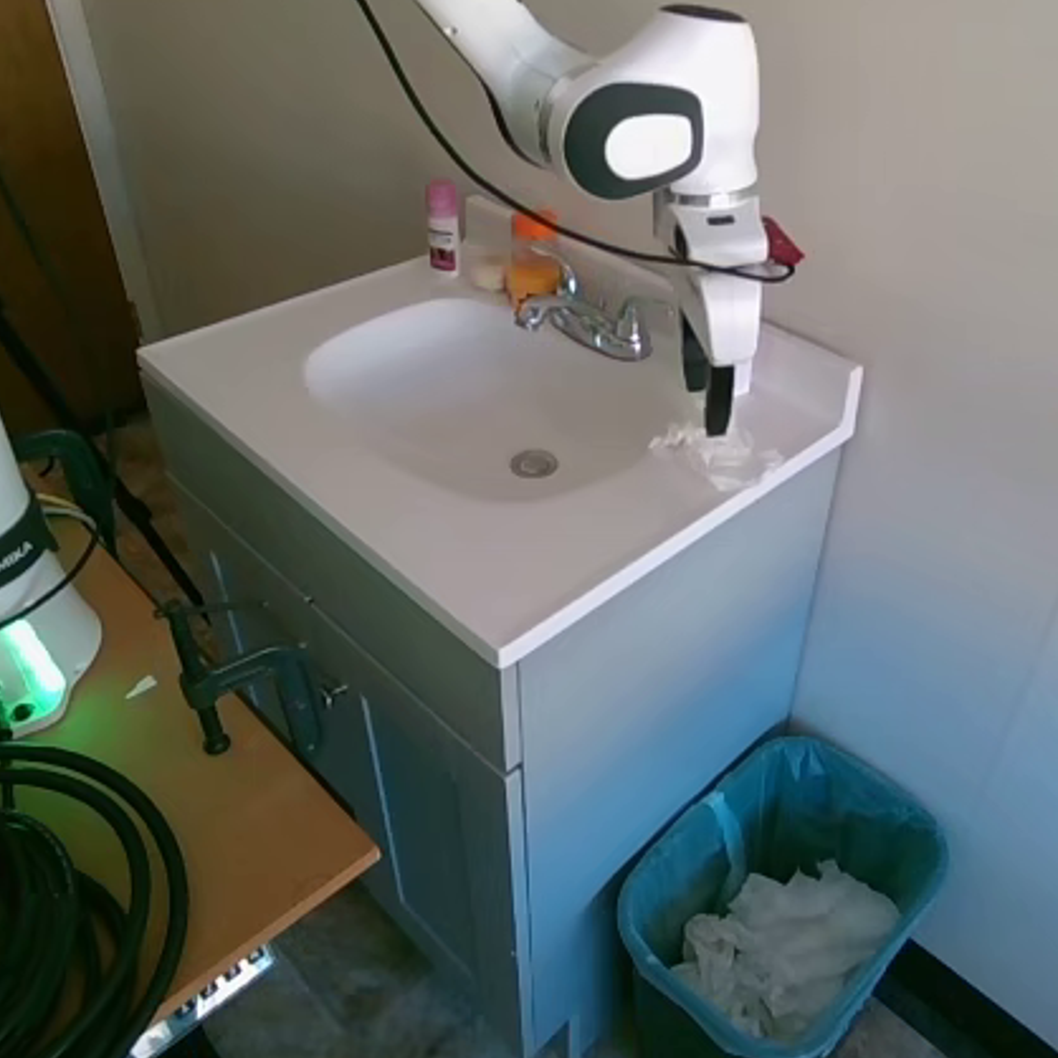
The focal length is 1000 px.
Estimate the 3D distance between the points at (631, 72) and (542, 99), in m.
0.073
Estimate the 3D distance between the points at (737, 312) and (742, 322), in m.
0.009
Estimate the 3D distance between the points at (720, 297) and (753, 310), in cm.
2.9
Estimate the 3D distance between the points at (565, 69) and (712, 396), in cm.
28.9
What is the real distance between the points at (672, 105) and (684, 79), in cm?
2.9
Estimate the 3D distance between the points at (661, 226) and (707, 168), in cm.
6.4
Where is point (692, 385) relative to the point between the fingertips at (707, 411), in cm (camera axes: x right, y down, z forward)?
-1.2, -2.6, 2.9
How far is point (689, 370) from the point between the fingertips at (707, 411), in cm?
4.7
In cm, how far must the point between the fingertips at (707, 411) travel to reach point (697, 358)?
5.4
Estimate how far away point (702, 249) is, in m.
0.758
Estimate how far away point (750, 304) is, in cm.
77.5
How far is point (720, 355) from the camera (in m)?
0.790
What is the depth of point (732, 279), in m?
0.770
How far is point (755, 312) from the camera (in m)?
0.778
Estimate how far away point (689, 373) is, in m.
0.954
